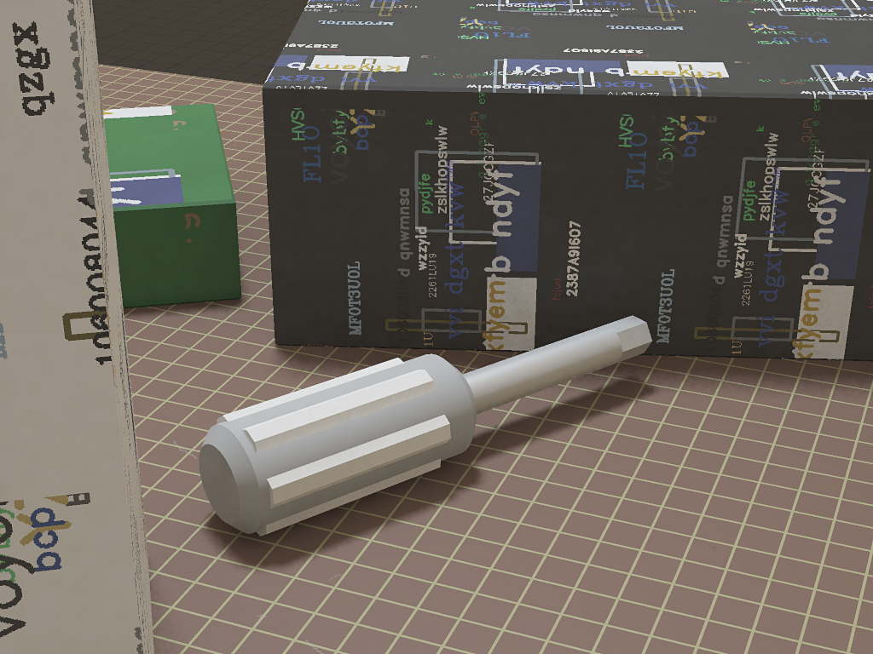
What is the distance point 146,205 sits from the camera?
1.223 feet

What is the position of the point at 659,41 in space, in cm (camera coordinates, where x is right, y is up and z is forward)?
(5.6, 7.2, 36.9)

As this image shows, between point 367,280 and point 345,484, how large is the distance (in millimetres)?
77

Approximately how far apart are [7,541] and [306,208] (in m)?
0.183

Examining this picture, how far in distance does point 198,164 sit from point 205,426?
97 millimetres

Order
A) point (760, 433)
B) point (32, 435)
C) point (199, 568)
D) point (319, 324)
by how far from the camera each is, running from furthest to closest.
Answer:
point (319, 324), point (760, 433), point (199, 568), point (32, 435)

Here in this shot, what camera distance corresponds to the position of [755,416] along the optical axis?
33.4cm

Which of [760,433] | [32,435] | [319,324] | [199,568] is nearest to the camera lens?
[32,435]

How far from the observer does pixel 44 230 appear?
15.8 centimetres

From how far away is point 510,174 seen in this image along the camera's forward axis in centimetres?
34.1

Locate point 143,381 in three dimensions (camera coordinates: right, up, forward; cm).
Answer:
(-6.9, -1.3, 34.8)

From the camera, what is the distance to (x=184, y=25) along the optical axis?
10.443 feet

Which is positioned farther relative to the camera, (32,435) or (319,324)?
(319,324)

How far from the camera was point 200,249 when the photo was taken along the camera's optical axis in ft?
1.247

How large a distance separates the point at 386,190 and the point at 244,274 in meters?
0.074

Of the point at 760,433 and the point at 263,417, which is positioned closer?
the point at 263,417

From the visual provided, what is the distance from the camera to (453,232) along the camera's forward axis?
0.349 metres

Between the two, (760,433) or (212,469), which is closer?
(212,469)

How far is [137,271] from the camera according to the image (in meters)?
0.379

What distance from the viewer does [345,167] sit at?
1.124 feet

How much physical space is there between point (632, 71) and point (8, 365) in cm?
21.4

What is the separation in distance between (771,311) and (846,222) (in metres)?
0.028

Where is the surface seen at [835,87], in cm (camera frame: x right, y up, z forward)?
(9.1, 5.5, 33.5)
